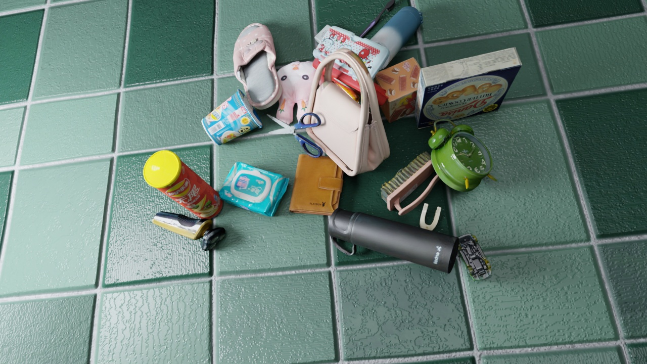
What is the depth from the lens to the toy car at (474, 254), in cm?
88.4
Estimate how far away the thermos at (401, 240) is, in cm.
88.9
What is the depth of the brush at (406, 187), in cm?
94.1
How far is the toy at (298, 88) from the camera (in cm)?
106.4
